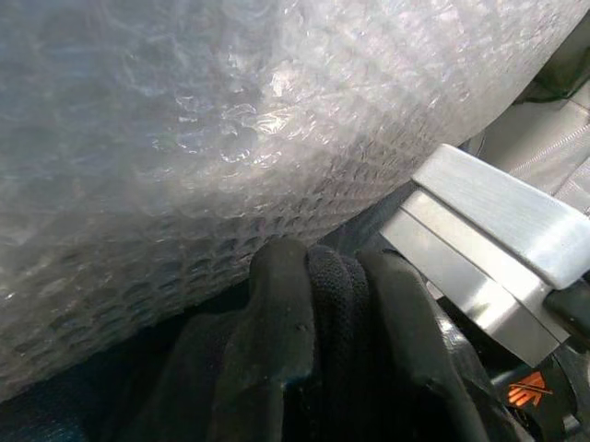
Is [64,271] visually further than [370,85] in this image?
No

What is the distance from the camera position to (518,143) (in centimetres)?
47.7

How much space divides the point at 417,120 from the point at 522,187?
0.149ft

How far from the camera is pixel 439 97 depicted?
0.395 ft

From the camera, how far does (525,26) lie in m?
0.14

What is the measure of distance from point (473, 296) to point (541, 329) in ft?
0.06

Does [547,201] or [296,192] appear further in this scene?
[296,192]

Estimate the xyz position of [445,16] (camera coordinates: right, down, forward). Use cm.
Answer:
(3.8, -5.2, 9.6)

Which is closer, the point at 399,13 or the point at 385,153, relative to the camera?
the point at 399,13

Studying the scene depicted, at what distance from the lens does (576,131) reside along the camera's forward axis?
0.45 m

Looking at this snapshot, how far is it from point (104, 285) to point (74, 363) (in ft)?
0.12

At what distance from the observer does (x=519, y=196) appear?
8.2cm

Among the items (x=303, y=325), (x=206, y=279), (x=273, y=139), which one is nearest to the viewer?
(x=303, y=325)

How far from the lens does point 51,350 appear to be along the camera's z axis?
0.09 m

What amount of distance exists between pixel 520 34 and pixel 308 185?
0.10 m

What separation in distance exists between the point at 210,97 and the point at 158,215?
0.03 m

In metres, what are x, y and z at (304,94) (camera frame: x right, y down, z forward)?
(0.001, -0.027, 0.082)

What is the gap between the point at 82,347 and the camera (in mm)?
102

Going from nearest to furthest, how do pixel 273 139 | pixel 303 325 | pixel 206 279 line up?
1. pixel 303 325
2. pixel 273 139
3. pixel 206 279

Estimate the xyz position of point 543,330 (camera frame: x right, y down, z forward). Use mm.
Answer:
(54, 25, 83)

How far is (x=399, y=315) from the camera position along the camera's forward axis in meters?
0.07

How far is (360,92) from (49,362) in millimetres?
107

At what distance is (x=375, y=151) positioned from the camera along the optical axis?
115 mm
